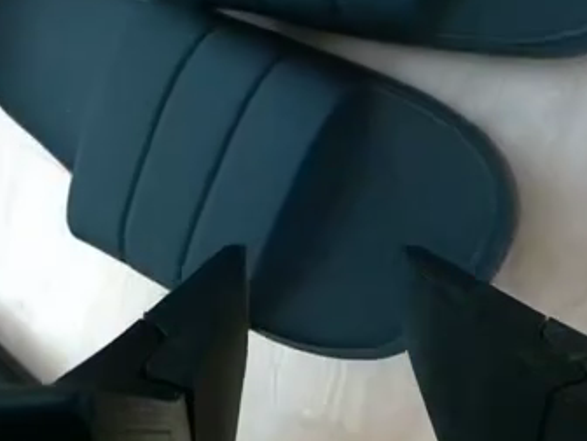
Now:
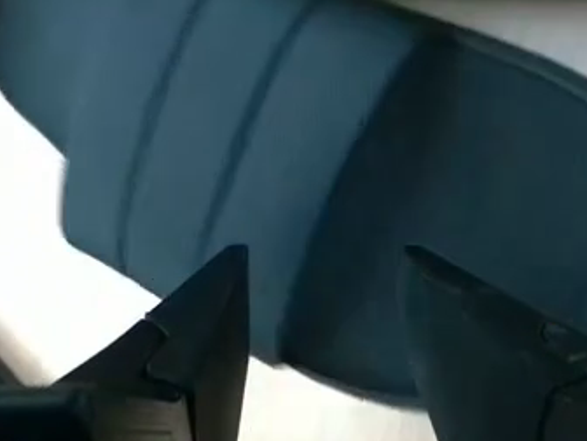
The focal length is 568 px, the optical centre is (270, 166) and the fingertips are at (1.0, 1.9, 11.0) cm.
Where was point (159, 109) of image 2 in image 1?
[153, 133]
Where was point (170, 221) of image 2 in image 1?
[165, 219]
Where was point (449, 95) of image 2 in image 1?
[368, 128]
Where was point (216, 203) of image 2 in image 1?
[198, 209]
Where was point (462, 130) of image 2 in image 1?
[376, 154]
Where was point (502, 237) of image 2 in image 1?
[402, 231]
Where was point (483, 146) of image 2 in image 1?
[390, 166]
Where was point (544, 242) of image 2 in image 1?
[429, 235]
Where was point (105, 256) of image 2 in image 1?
[108, 248]
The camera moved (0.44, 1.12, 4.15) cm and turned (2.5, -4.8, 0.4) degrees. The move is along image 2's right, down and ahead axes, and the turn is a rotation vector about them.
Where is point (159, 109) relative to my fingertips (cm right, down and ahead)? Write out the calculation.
Match in image 1: (153, 133)
Lens distortion: small
Without the rotation = (153, 133) rotated by (-2.5, 4.8, -0.4) degrees = (202, 159)
Disparity in y = 159 − 109 = 50 px
Pixels from centre = 159 − 166 = -7 px
Depth = (focal length × move down − pixels from centre × move ahead) ÷ disparity = (568 × 1.12 − (-7) × 4.15) ÷ 50 = (636.16 − (-29.05)) ÷ 50 = 665.21 ÷ 50 = 13.3 cm
Right of the camera = (x − centre x) × depth ÷ focal length = (159 − 270) × 13.3 ÷ 568 = -2.6 cm
Down from the camera = (y − centre y) × depth ÷ focal length = (109 − 166) × 13.3 ÷ 568 = -1.3 cm
From the fingertips = (right, down, depth) − fingertips = (-2.6, -1.3, 13.3) − (1.0, 1.9, 11.0) = (-3.6, -3.2, 2.3) cm
Is that point where the fingertips would close? no
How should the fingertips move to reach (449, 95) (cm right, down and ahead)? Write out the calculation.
Match in image 1: (368, 128)
Lens distortion: small
Without the rotation = (368, 128) rotated by (-2.5, 4.8, -0.4) degrees = (417, 152)
Disparity in y = 152 − 95 = 57 px
Pixels from centre = 152 − 166 = -14 px
Depth = (focal length × move down − pixels from centre × move ahead) ÷ disparity = (568 × 1.12 − (-14) × 4.15) ÷ 57 = (636.16 − (-58.1)) ÷ 57 = 694.26 ÷ 57 = 12.2 cm
Right of the camera = (x − centre x) × depth ÷ focal length = (449 − 270) × 12.2 ÷ 568 = 3.8 cm
Down from the camera = (y − centre y) × depth ÷ focal length = (95 − 166) × 12.2 ÷ 568 = -1.5 cm
From the fingertips = (right, down, depth) − fingertips = (3.8, -1.5, 12.2) − (1.0, 1.9, 11.0) = (2.8, -3.4, 1.2) cm
Is that point where the fingertips would close? no
